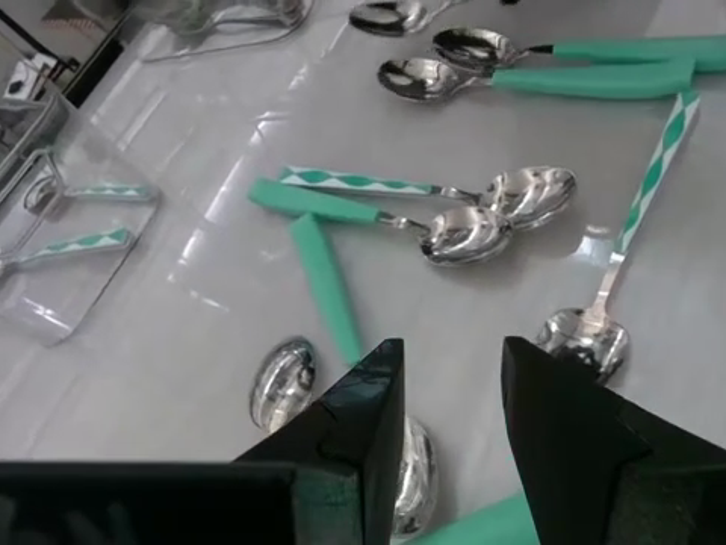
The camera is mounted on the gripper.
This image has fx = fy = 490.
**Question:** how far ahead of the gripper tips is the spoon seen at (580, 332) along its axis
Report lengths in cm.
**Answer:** 9.3

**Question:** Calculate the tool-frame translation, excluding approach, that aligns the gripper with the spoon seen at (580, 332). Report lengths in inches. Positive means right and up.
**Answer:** (2.6, -1.5)

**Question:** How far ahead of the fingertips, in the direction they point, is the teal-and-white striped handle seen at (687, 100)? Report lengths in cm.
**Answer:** 17.4

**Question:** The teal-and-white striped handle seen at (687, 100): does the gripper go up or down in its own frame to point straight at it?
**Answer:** up

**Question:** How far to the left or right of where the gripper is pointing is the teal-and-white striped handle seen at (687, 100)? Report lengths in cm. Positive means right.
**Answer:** 13.9

